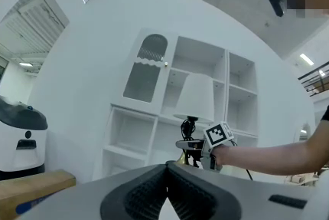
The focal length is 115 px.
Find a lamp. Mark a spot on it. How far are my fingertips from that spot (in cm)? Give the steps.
Where the fingertips would meet: pixel (174, 165), depth ≈ 11.0 cm
Lamp: pixel (197, 97), depth ≈ 38.0 cm
Ahead = object depth − fingertip depth = 38.0 − 11.0 = 27.0 cm
Right of the fingertips ≈ 9.5 cm
Down from the fingertips ≈ -10.1 cm
Straight-line distance = √(ahead² + right² + down²) = √(27.0² + 9.5² + (-10.1)²) = 30.4 cm
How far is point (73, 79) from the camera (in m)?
0.948
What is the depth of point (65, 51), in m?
1.029
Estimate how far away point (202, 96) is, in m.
0.381
